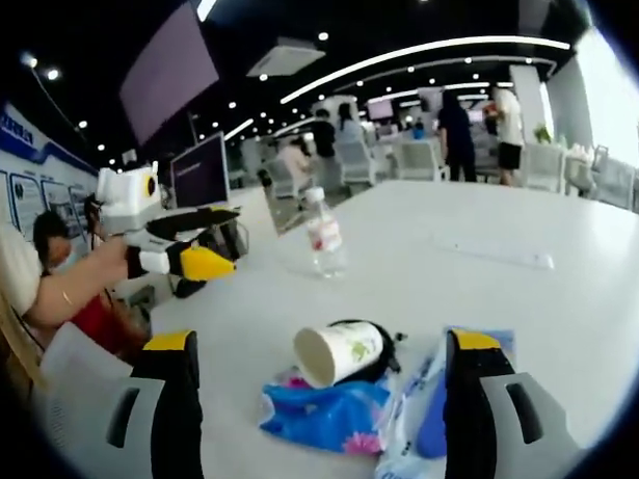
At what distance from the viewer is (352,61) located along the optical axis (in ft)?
10.36

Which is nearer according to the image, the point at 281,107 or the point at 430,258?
the point at 430,258

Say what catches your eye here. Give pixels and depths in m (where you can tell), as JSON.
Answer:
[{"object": "water bottle", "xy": [322, 234]}, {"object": "paper cup", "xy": [339, 352], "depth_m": 0.189}, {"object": "blue packet", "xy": [331, 417], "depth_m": 0.154}]

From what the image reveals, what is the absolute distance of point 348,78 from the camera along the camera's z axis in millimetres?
4110

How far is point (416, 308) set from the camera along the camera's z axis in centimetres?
29.9

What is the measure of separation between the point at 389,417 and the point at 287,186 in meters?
2.69

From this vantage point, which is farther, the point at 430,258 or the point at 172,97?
the point at 172,97

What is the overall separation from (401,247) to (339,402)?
1.217 ft

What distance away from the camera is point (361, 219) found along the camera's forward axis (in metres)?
0.67

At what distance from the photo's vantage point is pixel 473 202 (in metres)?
0.60

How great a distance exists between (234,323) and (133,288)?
55.73 inches

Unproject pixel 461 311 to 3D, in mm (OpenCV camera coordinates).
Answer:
(207, 105, 260)

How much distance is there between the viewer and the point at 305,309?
361 millimetres

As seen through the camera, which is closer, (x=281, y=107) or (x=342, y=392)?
(x=342, y=392)

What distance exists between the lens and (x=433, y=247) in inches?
16.96

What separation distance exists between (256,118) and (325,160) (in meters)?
2.43

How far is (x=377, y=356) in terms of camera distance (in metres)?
0.22

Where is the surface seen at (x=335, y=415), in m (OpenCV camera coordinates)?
(0.014, 0.162, 0.155)
